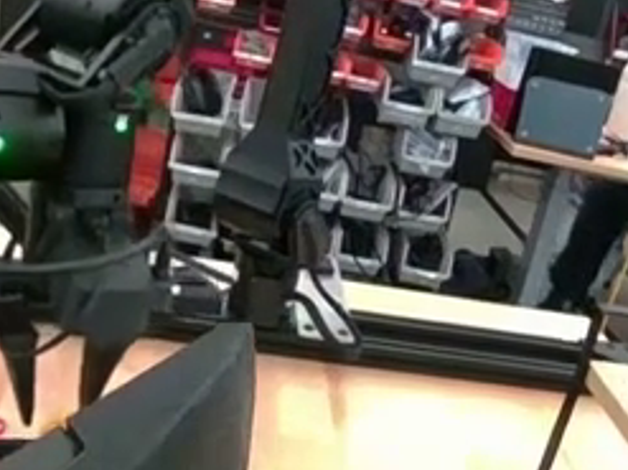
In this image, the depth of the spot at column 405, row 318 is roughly 2.6 feet.
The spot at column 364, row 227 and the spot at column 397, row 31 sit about 1.9 feet from each other.
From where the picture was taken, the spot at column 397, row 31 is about 7.4 feet away.
